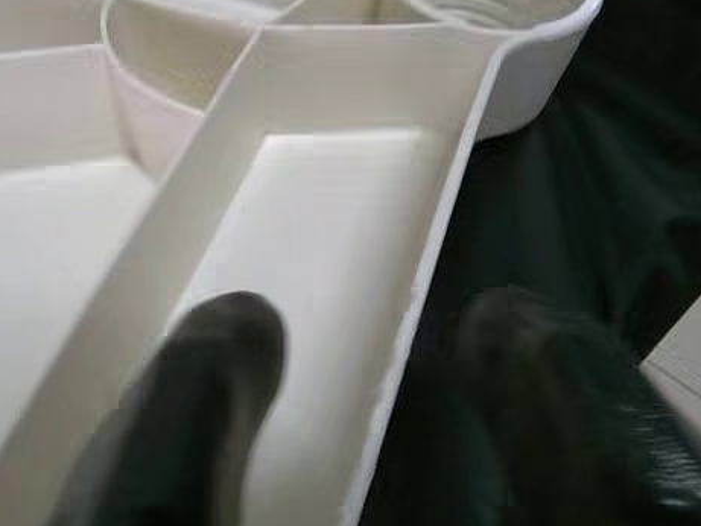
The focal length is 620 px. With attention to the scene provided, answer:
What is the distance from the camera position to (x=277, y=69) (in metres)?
0.189

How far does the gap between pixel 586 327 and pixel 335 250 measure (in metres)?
0.090

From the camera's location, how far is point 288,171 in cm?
19.8

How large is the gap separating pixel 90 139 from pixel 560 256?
0.145 m

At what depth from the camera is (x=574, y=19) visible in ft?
0.610

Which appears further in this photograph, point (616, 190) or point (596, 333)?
point (616, 190)

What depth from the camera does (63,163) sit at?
0.577 feet

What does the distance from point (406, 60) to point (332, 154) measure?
0.133ft

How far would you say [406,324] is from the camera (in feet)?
0.355

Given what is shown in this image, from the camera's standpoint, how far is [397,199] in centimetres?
17.1

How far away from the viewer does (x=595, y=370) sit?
7.0 cm

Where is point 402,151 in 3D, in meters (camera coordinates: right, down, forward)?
(0.016, -0.034, 0.191)

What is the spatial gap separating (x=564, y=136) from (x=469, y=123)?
7.2 centimetres

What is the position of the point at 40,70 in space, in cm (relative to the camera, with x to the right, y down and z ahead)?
(-8.7, -5.4, 17.1)

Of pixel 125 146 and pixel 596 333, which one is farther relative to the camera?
pixel 125 146

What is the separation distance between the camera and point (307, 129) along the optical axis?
0.215 m

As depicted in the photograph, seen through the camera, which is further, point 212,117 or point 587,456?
point 212,117

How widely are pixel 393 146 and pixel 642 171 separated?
9.4 centimetres

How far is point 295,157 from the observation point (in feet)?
0.666

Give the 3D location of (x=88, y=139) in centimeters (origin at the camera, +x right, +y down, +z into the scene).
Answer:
(-7.6, -3.6, 17.8)

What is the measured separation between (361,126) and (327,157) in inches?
0.84
